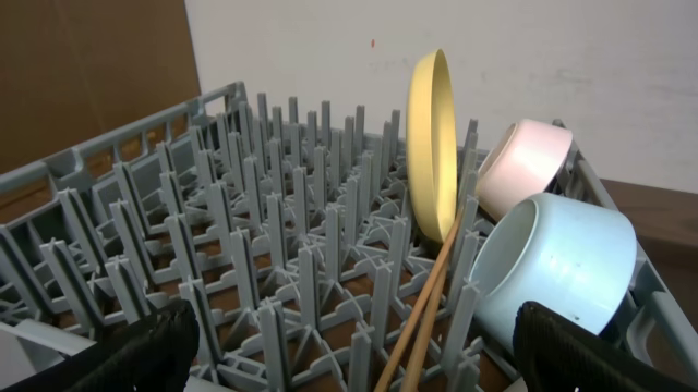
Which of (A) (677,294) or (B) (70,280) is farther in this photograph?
(A) (677,294)

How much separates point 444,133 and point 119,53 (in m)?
0.491

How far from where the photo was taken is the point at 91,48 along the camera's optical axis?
486 mm

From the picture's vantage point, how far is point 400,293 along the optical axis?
0.313 meters

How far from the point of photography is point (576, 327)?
75 millimetres

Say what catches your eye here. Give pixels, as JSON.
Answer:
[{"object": "plate", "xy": [431, 143]}]

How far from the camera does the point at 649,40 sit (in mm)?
450

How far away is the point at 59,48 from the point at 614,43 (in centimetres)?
72.2

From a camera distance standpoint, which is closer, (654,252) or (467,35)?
(654,252)

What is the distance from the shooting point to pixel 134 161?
0.403 meters

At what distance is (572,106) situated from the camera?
0.511 m

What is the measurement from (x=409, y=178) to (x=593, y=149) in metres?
0.413

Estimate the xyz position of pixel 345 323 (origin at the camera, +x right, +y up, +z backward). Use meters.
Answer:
(-0.006, -0.104, -0.289)

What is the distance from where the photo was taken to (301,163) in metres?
0.512

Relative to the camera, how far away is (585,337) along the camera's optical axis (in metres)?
0.072

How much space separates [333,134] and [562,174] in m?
0.291

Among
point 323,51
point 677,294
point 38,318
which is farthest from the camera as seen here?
point 323,51

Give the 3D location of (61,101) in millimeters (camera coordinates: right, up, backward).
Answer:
(-386, 126, -465)
